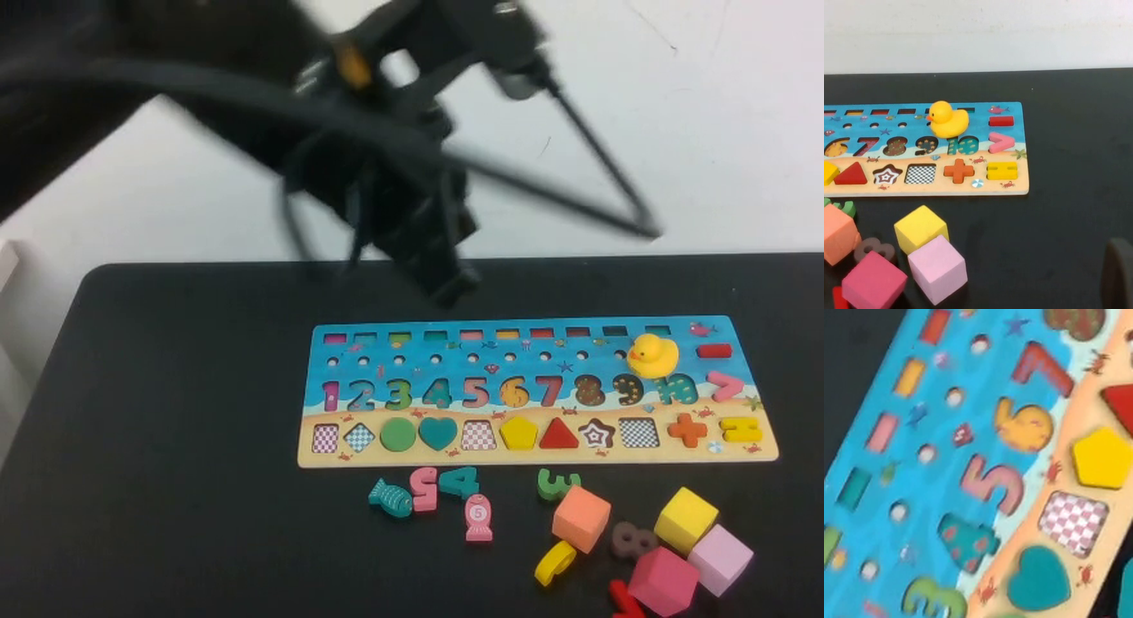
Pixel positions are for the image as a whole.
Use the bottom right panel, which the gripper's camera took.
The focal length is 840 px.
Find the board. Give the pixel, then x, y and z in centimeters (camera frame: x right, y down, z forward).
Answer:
(835, 499), at (-8.7, 2.2, 52.0)

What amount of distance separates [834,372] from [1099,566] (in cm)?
21.1

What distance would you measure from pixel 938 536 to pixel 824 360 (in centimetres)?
14.2

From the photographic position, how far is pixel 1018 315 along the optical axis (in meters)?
0.513

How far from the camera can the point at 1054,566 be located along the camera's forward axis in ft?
1.545

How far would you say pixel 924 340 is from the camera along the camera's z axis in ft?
1.722

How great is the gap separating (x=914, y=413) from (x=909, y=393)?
15 millimetres

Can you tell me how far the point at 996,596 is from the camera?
47.8cm

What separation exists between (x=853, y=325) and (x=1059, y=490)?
178mm

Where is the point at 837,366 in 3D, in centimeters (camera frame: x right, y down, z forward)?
(-9.1, -6.3, 54.3)

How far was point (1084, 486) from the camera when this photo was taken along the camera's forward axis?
0.478m

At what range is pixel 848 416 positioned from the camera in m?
0.533

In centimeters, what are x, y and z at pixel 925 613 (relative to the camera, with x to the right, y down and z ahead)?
(-3.0, 8.6, 49.0)

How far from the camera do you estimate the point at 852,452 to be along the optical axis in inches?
20.50

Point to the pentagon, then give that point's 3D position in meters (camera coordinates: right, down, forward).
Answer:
(1104, 455), at (0.072, -0.005, 0.477)

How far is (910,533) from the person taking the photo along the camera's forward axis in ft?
1.643
